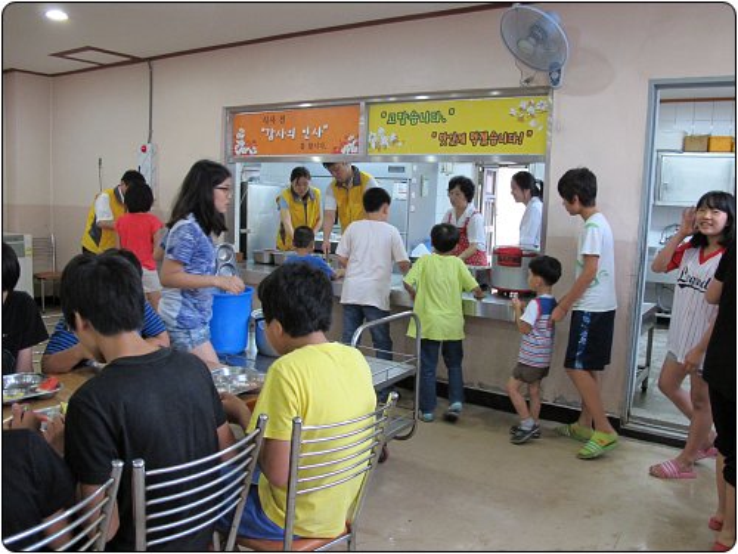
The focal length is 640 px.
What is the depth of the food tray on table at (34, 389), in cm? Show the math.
Opposite edges: (2, 392), (60, 383)
Physical span ≈ 17.7 cm
Span in pixels = √((60 - 2)² + (392 - 383)²) = 59 px
Depth = focal length · physical span / span in pixels = 640 · 17.7 / 59 = 192.0 cm
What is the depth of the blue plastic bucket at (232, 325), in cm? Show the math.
Opposite edges: (246, 286), (236, 355)
Physical span ≈ 27.6 cm
Span in pixels = √((246 - 236)² + (355 - 286)²) = 70 px
Depth = focal length · physical span / span in pixels = 640 · 27.6 / 70 = 252.3 cm
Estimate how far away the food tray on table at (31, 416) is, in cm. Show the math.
Opposite edges: (3, 420), (65, 416)
Physical span ≈ 16.6 cm
Span in pixels = √((65 - 3)² + (420 - 416)²) = 62 px
Depth = focal length · physical span / span in pixels = 640 · 16.6 / 62 = 171.4 cm
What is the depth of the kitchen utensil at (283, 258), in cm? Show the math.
Opposite edges: (271, 254), (293, 254)
Physical span ≈ 17.8 cm
Span in pixels = 293 - 271 = 22 px
Depth = focal length · physical span / span in pixels = 640 · 17.8 / 22 = 517.8 cm
